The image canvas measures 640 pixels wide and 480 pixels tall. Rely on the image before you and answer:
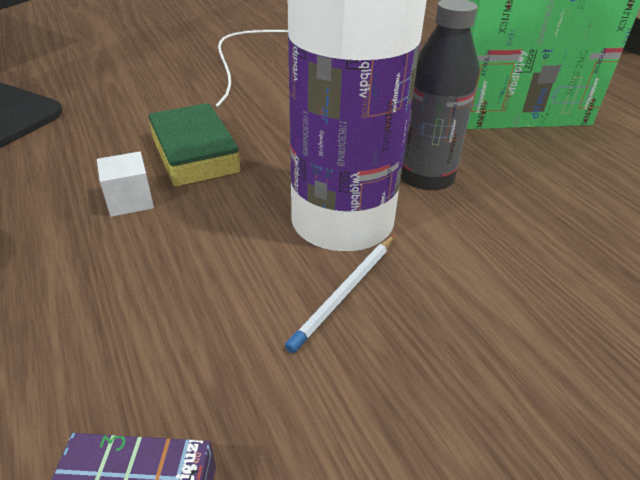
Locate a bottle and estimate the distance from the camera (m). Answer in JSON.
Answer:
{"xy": [442, 98], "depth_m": 0.424}

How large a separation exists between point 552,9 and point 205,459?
1.606 feet

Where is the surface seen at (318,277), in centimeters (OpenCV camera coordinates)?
(-0.1, 2.8, 39.4)

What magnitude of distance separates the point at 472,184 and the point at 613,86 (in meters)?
0.322

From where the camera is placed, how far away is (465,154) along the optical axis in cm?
53.3

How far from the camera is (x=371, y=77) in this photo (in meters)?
0.324

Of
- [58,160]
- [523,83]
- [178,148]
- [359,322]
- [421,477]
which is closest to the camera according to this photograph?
[421,477]

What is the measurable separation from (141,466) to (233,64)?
1.832 ft

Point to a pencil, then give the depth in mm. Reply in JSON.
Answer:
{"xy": [336, 298], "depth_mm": 367}

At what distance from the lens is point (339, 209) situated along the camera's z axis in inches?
15.36

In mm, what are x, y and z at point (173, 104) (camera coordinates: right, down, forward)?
(-169, -156, 603)

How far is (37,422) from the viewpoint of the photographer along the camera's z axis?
0.300 metres

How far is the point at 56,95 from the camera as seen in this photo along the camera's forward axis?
0.614 meters

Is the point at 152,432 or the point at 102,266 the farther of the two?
the point at 102,266

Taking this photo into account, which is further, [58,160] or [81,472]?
[58,160]

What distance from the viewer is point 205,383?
322 millimetres

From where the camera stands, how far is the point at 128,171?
17.01 inches

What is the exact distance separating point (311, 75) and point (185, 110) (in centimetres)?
24.0

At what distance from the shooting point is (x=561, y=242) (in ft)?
1.413
